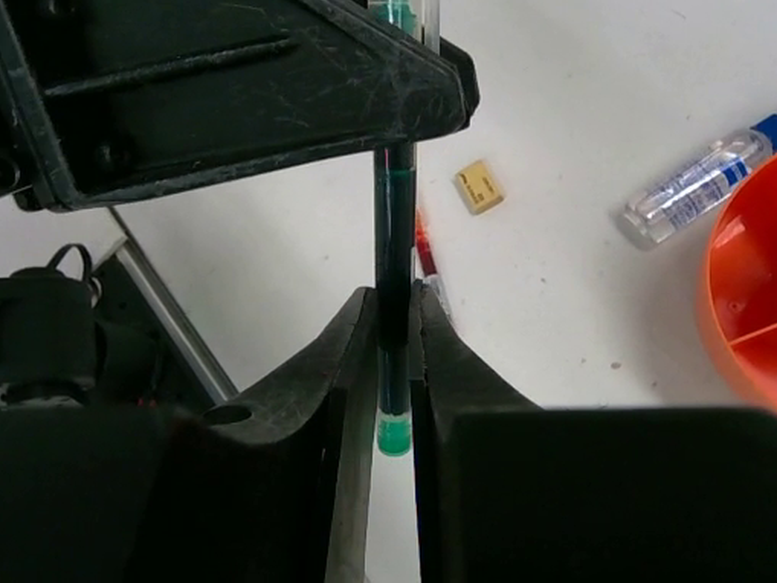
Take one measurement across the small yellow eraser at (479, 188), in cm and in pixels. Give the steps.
Real size ≈ 3.4 cm
Endpoints: (469, 167), (489, 208)
Size in pixels = √((489 − 469)² + (208 − 167)²) = 46 px
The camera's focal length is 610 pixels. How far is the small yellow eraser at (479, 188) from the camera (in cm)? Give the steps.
Depth = focal length × real size / size in pixels = 610 × 3.4 / 46 = 45.1 cm
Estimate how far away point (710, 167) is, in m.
0.369
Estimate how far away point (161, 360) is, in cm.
46.4
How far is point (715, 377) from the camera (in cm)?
35.1
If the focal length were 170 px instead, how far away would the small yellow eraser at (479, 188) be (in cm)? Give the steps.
Depth = focal length × real size / size in pixels = 170 × 3.4 / 46 = 12.6 cm
